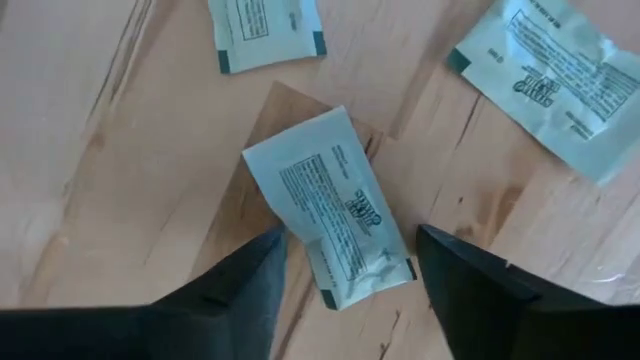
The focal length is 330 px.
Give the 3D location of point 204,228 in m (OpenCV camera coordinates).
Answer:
(-0.040, 0.016, 0.108)

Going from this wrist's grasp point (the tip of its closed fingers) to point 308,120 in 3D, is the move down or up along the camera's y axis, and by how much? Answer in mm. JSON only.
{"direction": "up", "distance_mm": 37}

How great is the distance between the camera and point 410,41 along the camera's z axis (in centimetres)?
9.5

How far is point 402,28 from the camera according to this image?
0.095m

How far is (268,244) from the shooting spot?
3.52 inches

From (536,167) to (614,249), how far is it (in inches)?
1.42

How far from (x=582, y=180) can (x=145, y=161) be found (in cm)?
13.7

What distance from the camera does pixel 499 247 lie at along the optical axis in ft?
0.336

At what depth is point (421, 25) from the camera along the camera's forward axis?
0.094 m

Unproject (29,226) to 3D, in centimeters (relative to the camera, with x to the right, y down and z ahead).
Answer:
(-10.3, 1.6, 11.1)

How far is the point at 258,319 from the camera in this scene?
7.6 centimetres

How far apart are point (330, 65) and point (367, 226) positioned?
5.1cm

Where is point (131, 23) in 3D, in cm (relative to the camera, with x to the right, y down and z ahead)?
(-6.0, -4.8, 9.9)

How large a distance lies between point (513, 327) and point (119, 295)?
0.121 metres

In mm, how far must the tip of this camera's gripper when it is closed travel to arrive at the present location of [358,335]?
34

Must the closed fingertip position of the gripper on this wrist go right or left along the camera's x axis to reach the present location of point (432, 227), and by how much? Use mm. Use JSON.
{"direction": "right", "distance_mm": 23}

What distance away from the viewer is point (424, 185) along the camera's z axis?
10.1 cm

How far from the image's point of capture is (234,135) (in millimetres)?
102

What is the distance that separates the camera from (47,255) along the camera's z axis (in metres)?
0.113

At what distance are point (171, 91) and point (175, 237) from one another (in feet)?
0.156

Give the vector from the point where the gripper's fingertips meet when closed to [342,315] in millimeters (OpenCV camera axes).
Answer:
(-5, 27, 0)

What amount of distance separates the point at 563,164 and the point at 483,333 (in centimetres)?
6.0
